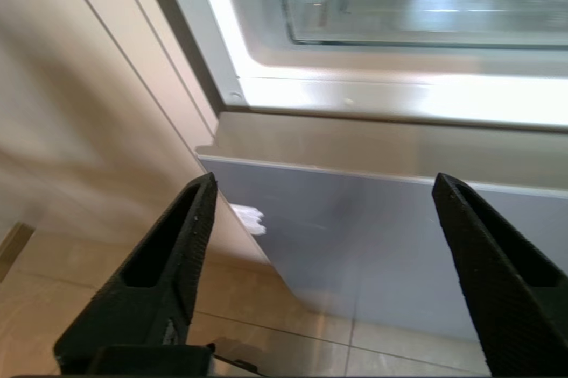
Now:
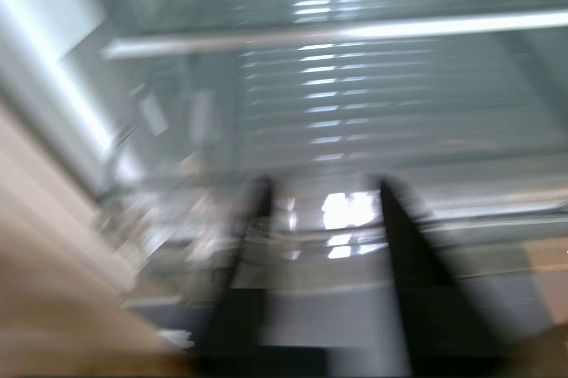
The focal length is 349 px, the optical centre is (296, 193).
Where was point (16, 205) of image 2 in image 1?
[111, 38]
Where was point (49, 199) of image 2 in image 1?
[139, 35]
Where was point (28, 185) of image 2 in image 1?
[121, 13]
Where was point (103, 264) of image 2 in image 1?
[185, 131]
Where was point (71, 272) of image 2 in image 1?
[157, 136]
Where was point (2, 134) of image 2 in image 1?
out of view
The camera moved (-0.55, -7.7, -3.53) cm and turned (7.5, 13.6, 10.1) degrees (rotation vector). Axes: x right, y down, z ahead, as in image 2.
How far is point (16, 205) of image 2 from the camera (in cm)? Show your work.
Match in image 1: (111, 38)
Lens distortion: small
With the camera's turn undone = (111, 38) rotated by (-7.5, -13.6, -10.1) degrees = (-26, 114)
Disparity in y = 114 - 205 = -91 px
Pixels from centre = 114 - 193 = -79 px
Depth = (focal length * move down - pixels from centre * move ahead) / disparity = (349 * (-7.7) - (-79) * (-3.53)) / (-91) = (-2687.3 - 278.87) / (-91) = -2966.17 / (-91) = 32.6 cm
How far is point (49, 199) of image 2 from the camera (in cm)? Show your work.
Match in image 1: (139, 35)
Lens distortion: small
With the camera's turn undone = (139, 35) rotated by (-7.5, -13.6, -10.1) degrees = (11, 107)
Disparity in y = 107 - 199 = -92 px
Pixels from centre = 107 - 193 = -86 px
Depth = (focal length * move down - pixels from centre * move ahead) / disparity = (349 * (-7.7) - (-86) * (-3.53)) / (-92) = (-2687.3 - 303.58) / (-92) = -2990.88 / (-92) = 32.5 cm
